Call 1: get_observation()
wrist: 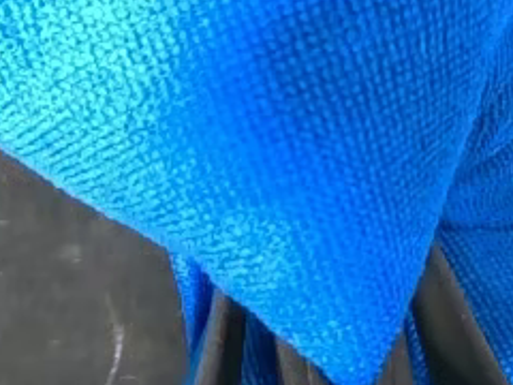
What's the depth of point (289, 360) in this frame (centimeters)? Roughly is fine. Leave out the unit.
9
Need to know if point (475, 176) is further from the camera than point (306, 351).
Yes
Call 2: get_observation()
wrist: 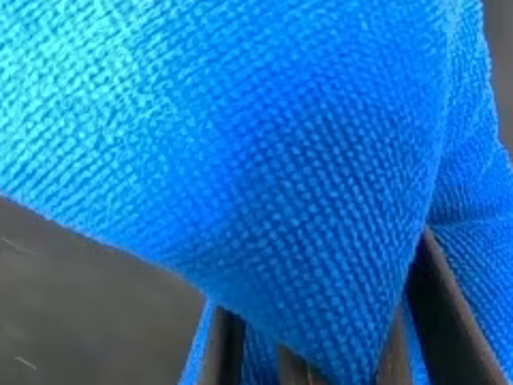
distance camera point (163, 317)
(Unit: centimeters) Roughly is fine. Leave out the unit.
25
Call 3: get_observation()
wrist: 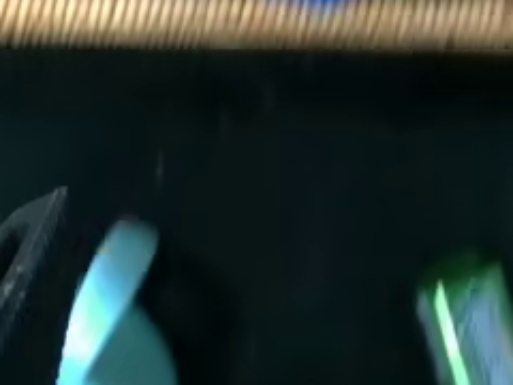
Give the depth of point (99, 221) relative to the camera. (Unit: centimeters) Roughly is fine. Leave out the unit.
24
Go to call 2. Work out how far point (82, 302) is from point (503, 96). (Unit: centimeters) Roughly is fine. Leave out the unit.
17
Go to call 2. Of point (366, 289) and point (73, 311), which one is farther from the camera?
point (73, 311)
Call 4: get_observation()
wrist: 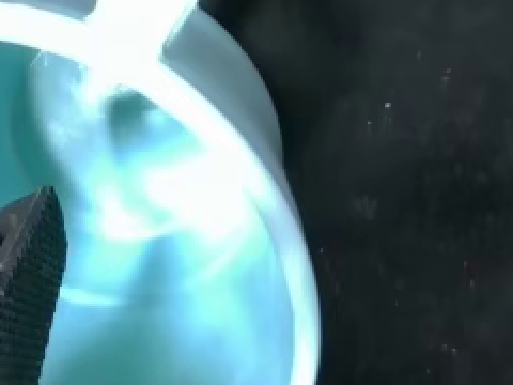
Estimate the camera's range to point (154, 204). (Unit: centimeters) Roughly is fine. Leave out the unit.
17
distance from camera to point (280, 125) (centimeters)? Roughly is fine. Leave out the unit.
17
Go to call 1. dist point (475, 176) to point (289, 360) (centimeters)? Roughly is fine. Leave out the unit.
5
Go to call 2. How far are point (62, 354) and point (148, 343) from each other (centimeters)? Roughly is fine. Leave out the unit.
3
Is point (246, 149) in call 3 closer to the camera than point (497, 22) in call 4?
No
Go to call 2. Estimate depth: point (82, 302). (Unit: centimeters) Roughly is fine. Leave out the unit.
24
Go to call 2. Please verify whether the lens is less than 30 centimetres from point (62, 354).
Yes
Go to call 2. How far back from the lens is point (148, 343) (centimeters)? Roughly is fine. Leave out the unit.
25
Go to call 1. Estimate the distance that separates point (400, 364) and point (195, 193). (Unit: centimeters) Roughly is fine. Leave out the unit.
3
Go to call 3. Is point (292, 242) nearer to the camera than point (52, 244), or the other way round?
point (52, 244)
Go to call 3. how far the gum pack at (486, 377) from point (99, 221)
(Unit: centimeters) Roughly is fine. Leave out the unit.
15
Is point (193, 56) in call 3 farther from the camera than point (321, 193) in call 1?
Yes
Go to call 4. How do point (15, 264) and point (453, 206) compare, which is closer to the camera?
point (15, 264)
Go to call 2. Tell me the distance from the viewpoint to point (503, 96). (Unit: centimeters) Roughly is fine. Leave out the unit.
27
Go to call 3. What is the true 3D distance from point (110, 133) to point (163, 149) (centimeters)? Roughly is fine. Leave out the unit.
2
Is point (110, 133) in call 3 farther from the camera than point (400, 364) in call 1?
Yes
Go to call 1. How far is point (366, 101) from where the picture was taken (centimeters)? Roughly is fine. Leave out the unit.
8
